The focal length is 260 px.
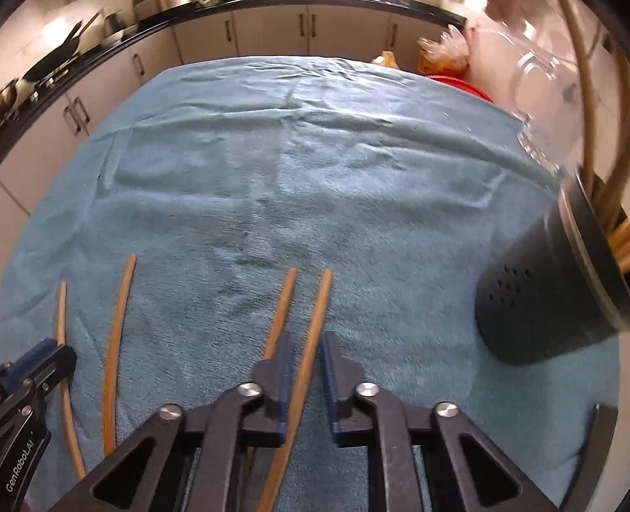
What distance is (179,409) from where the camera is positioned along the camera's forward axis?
0.06 m

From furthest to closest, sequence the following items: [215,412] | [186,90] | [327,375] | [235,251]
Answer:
[186,90]
[235,251]
[327,375]
[215,412]

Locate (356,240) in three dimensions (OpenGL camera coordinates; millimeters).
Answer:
(25, 10, -155)

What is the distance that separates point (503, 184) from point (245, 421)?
268 millimetres

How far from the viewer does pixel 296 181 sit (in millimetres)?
177

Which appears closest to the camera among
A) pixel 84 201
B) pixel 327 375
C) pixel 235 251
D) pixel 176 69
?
pixel 327 375

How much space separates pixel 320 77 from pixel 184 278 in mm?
288

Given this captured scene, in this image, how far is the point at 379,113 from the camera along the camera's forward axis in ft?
0.76

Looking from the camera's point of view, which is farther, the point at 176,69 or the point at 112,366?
the point at 176,69

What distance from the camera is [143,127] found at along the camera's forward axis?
0.22 metres

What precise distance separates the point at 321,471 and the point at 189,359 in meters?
0.09

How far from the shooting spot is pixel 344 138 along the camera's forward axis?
0.20 meters

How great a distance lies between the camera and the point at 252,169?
183 mm

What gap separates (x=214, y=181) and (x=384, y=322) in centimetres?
15.1

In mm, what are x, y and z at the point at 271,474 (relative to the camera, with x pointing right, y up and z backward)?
(-19, -103, -90)

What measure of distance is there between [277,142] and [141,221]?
12.4 centimetres

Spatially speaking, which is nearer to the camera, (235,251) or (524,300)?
(524,300)

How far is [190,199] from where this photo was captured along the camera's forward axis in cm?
16.8

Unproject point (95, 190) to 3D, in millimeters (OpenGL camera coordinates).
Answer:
(-208, 68, -176)

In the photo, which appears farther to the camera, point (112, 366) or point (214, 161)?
point (214, 161)

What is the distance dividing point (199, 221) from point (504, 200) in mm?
248

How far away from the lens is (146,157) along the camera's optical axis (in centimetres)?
19.4

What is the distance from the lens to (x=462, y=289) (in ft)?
0.47
